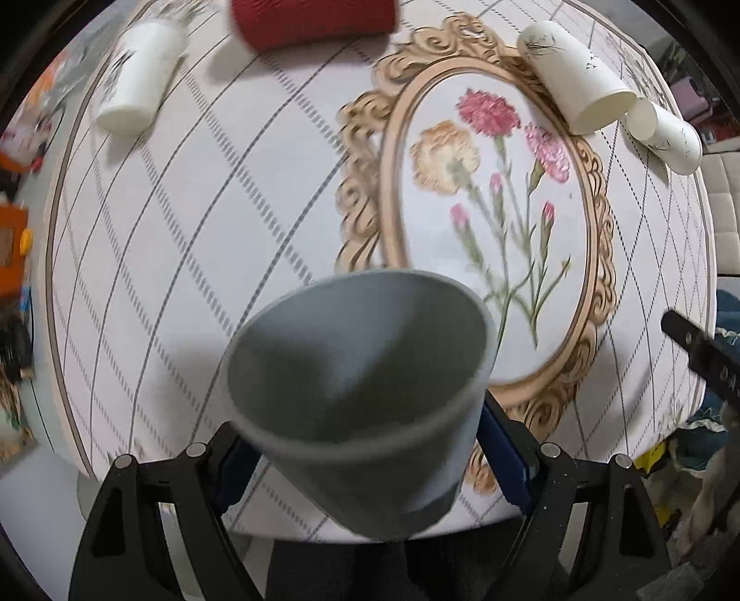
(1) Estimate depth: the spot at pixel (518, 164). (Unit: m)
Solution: 0.144 metres
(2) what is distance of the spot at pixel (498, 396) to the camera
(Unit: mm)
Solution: 157 millimetres
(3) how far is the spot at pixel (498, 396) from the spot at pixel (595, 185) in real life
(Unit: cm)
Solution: 17.3 centimetres
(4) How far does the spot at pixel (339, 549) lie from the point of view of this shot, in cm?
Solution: 16.5 centimetres
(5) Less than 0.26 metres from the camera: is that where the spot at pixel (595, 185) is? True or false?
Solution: true
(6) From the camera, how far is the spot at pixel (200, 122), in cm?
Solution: 13.0 centimetres
